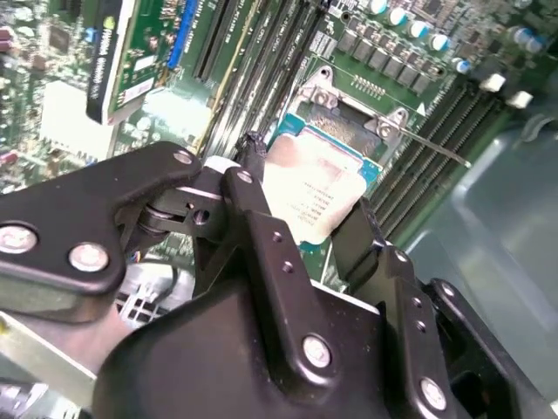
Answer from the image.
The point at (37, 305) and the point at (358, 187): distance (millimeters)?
roughly 116 mm
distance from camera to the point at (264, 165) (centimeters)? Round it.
roughly 13 cm
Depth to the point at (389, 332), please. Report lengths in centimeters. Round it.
roughly 9 cm
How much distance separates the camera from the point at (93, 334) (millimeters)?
roughly 61 mm
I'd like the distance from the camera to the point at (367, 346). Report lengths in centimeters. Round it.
roughly 8 cm
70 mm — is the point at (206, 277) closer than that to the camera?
no
